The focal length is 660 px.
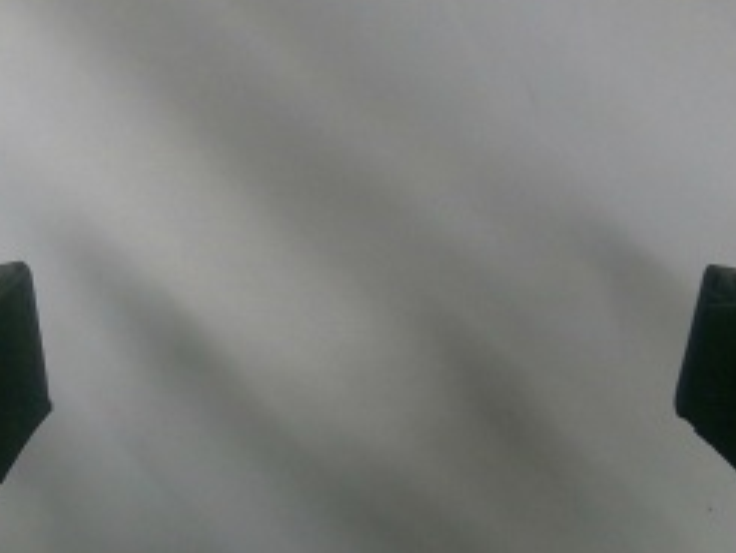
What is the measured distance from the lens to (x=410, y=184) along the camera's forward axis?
12.9 cm

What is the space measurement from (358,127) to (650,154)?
6.1 centimetres

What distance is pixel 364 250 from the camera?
0.125 m

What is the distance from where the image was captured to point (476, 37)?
0.136 m

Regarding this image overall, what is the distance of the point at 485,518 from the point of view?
0.123 metres

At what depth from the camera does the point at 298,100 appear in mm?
127

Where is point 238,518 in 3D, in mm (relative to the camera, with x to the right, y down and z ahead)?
(-23, 43, 114)

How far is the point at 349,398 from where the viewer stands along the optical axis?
0.121 metres

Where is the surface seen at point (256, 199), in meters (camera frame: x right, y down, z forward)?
(-0.021, -0.015, 0.123)

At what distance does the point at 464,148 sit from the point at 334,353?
48mm

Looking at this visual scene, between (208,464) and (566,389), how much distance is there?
0.069 m

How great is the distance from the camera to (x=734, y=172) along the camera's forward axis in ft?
0.466

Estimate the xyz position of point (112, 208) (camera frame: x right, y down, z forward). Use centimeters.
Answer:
(-4.7, -1.3, 11.7)

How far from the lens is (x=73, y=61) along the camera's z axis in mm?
120

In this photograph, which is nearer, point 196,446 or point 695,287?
point 196,446

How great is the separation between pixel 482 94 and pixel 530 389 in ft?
0.194

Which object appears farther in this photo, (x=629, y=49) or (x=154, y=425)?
(x=629, y=49)

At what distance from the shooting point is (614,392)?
0.429 feet

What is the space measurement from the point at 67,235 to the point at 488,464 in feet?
0.290

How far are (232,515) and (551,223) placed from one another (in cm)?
8.2

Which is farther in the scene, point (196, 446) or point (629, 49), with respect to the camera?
point (629, 49)
